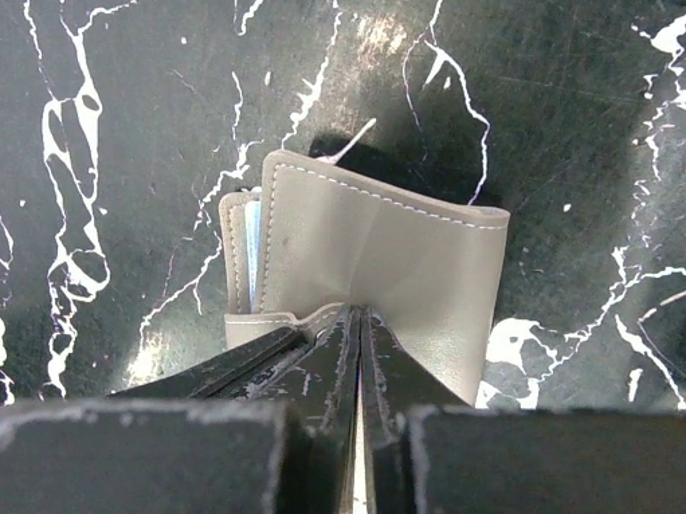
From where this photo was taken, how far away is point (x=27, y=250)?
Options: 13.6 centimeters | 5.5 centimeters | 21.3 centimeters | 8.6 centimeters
21.3 centimeters

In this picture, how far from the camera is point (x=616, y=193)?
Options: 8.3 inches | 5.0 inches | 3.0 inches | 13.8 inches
5.0 inches

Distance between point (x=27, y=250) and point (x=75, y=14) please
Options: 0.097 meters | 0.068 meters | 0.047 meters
0.097 meters

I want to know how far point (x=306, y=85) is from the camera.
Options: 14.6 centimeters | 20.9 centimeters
14.6 centimeters

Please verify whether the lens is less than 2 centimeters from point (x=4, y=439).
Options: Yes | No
No

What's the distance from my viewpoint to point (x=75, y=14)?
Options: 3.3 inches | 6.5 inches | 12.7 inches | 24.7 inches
6.5 inches

